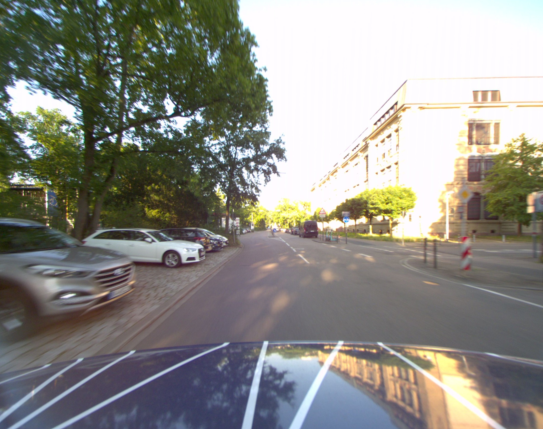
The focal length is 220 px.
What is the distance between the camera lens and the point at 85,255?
410cm

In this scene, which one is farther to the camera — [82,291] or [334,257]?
[334,257]

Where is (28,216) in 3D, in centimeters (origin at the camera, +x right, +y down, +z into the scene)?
(-776, 6, 690)

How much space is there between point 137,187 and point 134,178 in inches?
103

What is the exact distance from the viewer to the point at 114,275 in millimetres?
3562

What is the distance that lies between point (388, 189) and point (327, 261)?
16.4 meters

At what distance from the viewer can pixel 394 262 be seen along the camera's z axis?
8879 mm

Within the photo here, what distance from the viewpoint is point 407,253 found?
11.9m

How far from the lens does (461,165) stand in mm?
28790

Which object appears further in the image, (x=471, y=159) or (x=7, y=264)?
(x=471, y=159)

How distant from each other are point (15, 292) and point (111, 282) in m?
1.05

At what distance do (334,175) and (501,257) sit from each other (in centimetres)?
5294

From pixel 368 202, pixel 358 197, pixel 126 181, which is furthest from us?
pixel 358 197

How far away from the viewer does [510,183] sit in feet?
78.5

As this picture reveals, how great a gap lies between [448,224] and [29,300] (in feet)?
119

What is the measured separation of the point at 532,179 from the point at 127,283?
109ft

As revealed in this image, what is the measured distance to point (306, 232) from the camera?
31746mm

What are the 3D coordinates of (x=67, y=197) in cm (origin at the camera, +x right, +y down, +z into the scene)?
(-2029, -167, 2170)

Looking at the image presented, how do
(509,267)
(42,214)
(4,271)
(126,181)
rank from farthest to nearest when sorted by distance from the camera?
(126,181)
(42,214)
(509,267)
(4,271)

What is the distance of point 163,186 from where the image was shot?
741 inches

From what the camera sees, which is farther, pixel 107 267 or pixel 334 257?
pixel 334 257

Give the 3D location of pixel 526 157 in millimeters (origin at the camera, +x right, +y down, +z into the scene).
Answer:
(26704, -5873, 24421)

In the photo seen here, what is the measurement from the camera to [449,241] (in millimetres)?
20031
